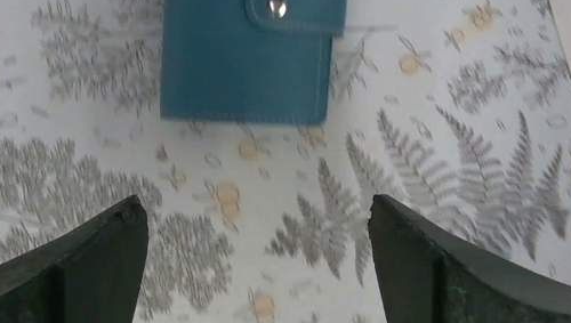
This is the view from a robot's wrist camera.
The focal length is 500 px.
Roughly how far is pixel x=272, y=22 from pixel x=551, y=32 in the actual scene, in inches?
5.6 inches
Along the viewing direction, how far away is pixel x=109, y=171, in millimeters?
233 millimeters
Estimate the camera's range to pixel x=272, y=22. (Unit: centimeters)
20.9 centimeters
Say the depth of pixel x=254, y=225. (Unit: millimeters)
245 millimeters
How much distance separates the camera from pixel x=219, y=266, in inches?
9.7 inches
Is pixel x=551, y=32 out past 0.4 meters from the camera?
no
